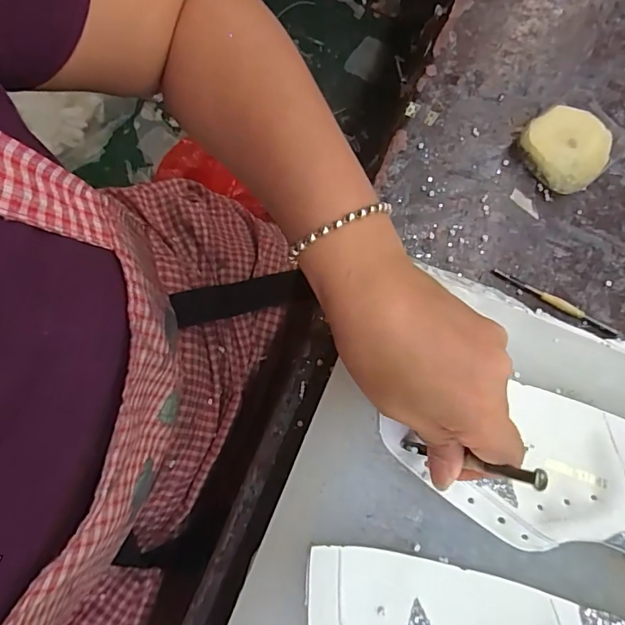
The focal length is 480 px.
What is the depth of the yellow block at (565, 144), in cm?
37.5
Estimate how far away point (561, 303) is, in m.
0.359
